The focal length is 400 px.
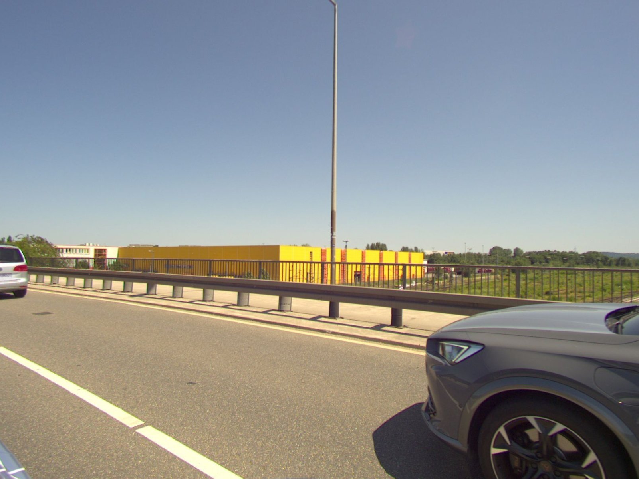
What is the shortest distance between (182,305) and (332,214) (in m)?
4.69

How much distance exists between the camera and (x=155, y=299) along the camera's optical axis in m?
11.1

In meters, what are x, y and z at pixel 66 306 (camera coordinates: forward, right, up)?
(10.32, -6.74, -1.75)

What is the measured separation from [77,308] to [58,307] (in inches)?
27.3

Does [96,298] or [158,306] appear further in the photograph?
[96,298]

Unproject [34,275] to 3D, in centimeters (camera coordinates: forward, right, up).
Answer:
(1130, -832, -102)

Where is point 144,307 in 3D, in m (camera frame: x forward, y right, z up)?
(10.05, -4.49, -1.71)

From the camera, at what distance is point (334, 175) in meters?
11.4

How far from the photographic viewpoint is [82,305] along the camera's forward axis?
1056 centimetres

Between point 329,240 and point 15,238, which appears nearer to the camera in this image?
point 329,240

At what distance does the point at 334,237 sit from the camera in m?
11.3

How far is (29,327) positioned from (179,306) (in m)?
3.13

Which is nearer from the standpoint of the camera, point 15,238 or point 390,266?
point 390,266

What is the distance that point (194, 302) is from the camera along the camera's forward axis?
10382 mm

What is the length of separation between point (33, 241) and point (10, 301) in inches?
2551

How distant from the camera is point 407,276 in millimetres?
9738

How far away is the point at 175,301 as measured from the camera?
10.4 m

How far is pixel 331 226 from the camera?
1160 centimetres

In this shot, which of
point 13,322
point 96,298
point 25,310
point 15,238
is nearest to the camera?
point 13,322

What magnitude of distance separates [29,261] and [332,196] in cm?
909

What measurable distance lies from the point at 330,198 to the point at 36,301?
9.34 m

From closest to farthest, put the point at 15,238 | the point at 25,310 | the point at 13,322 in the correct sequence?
the point at 13,322 → the point at 25,310 → the point at 15,238

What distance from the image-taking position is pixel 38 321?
8.11 metres
